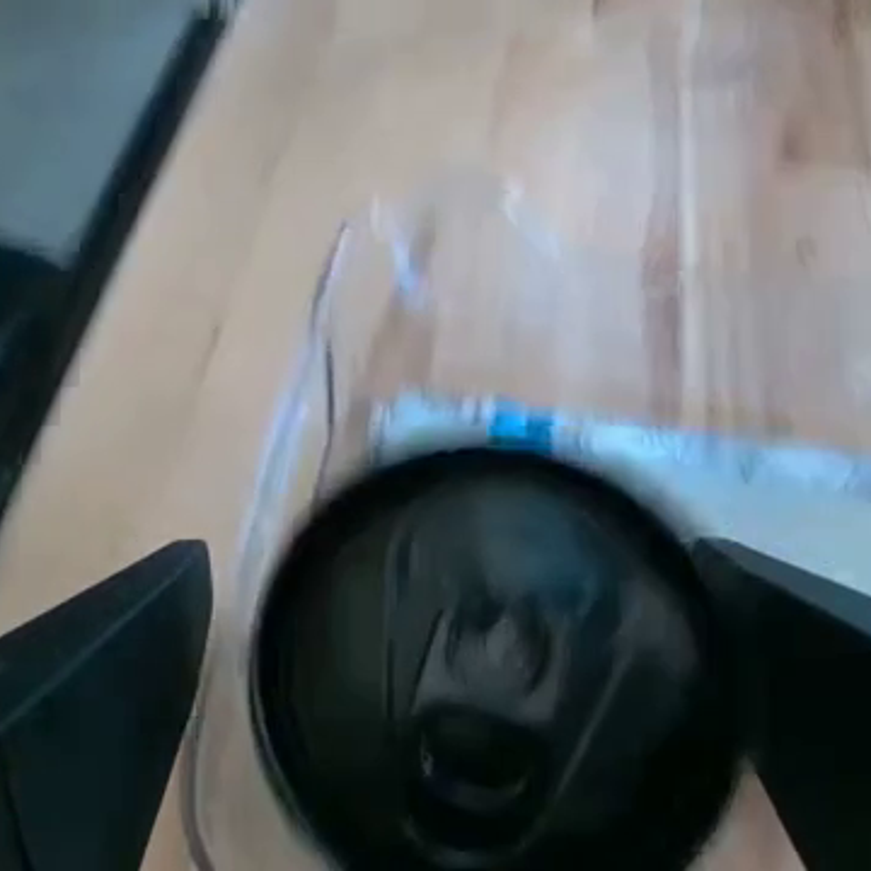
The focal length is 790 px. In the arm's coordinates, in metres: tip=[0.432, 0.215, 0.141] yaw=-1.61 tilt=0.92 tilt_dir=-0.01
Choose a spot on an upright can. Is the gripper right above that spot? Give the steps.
Upright can: at (489, 652)
Going straight down, the gripper lands at: (461, 569)
Gap right in the picture ~ 0.003 m
Gap up in the picture ~ -0.016 m
Picture right, in the arm's axes = (cos(yaw), sin(yaw)) = (cos(-1.61), sin(-1.61)) = (-0.039, -0.999)
Picture up, in the arm's axes = (-sin(yaw), cos(yaw)) = (0.999, -0.039)
Move = gap right * picture right + gap up * picture up = 0.003 * (-0.039, -0.999) + (-0.016) * (0.999, -0.039) = (-0.016, -0.002) m
New position = tip + move = (0.432, 0.215) + (-0.016, -0.002) = (0.416, 0.213) m
Distance to move = sqrt((-0.016)**2 + (-0.002)**2) = 0.016 m
Lined up (within 0.02 m)? 0.016 < 0.02, so yes
